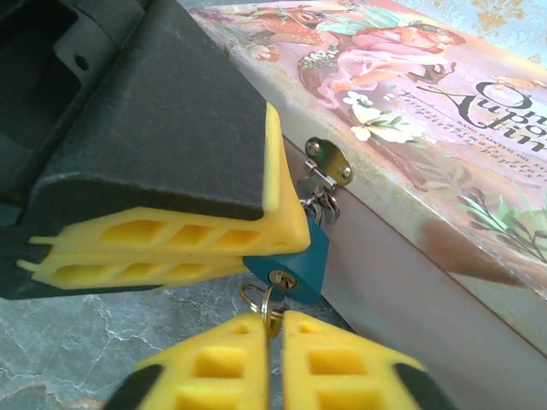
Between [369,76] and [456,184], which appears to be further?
[369,76]

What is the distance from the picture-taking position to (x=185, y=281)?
3.60 inches

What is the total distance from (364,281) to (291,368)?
7.9 cm

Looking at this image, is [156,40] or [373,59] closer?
[156,40]

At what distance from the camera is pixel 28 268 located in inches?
2.42

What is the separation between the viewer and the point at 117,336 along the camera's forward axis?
0.536 feet

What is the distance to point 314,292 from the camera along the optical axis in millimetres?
94

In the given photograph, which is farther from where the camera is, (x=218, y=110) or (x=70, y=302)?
(x=70, y=302)

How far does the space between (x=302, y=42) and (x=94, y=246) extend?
151 millimetres

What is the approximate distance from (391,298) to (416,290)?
0.047 feet

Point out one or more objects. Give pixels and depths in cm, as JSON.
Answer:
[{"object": "key", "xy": [268, 303], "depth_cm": 9.1}]

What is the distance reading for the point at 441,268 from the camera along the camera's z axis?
0.337 feet

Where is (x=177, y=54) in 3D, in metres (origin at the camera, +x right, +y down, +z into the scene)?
(-0.021, -0.031, 0.069)

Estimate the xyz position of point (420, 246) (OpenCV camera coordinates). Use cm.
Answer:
(4.6, 1.4, 10.6)

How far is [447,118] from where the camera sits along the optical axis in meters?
0.14

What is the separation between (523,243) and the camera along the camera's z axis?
0.09m

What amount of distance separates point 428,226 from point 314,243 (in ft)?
0.11

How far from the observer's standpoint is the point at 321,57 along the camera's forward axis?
0.16 m
